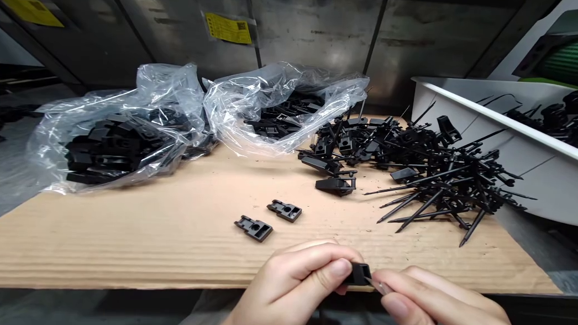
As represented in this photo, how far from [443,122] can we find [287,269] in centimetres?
30.1

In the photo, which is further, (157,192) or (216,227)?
(157,192)

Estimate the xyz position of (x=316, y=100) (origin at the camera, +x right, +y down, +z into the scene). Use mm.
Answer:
(64, -190, 401)

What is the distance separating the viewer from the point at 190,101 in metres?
0.317

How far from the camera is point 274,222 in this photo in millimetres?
202

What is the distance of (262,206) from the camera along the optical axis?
0.220 meters

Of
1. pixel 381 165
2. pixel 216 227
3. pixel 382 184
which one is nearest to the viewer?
pixel 216 227

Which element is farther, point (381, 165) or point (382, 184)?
point (381, 165)

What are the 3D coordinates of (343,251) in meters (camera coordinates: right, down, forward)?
(0.038, 0.083, 0.118)

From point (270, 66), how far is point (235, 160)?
23.4cm

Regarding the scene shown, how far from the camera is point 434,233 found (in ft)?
0.571

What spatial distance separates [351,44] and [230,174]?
45.5 cm

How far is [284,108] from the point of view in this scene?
0.389 metres

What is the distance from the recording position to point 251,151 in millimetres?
250

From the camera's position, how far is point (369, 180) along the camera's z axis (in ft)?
0.802

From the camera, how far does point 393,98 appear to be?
495 mm

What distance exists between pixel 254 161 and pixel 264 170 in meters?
0.031

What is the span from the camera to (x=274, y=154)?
0.251 metres

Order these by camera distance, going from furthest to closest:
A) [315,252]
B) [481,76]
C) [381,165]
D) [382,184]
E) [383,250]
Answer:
[481,76] → [381,165] → [382,184] → [383,250] → [315,252]

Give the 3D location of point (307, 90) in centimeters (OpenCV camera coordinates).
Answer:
(4.6, -23.1, 42.4)

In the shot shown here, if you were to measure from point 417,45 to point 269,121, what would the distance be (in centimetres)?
40.1

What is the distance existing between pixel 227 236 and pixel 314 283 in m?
0.114

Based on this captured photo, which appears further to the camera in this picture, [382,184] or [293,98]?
[293,98]
